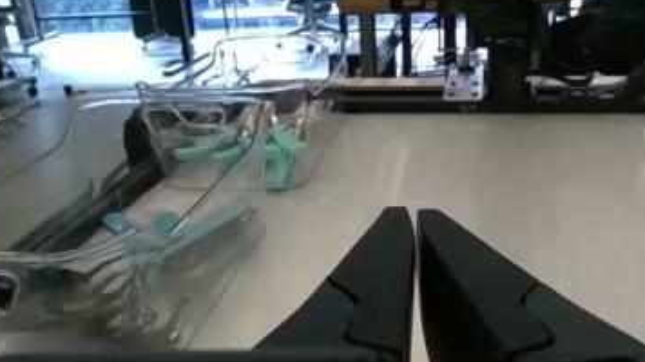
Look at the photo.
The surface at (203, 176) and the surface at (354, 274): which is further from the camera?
surface at (203, 176)
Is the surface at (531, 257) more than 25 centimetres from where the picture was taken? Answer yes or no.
yes
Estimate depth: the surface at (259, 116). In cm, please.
70.0
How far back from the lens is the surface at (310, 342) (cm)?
6.2
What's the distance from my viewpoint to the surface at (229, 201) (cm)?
57.5
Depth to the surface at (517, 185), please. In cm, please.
54.6
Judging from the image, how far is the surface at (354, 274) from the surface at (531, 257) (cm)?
39.4
